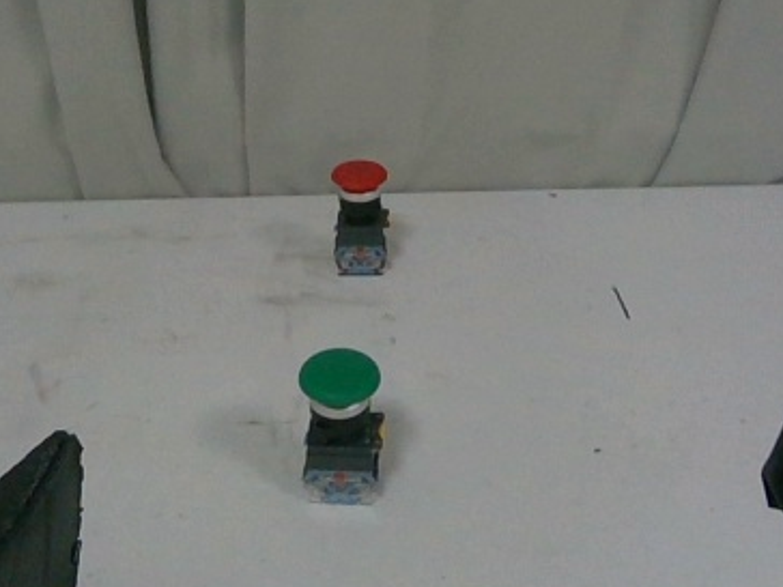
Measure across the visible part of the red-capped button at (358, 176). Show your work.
Actual span: about 3.6 cm
Edge pixels: (332, 176), (386, 176)
Apparent span = 386 - 332 = 54 px
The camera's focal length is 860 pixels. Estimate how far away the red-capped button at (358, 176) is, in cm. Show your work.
Distance from the camera = focal length * actual span / apparent span = 860 * 3.6 / 54 = 57.3 cm
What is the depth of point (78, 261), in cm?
63.4
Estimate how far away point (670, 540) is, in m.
0.40
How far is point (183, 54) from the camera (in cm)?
62.7
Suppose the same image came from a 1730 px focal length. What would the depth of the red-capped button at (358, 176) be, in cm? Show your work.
Distance from the camera = focal length * actual span / apparent span = 1730 * 3.6 / 54 = 115.3 cm
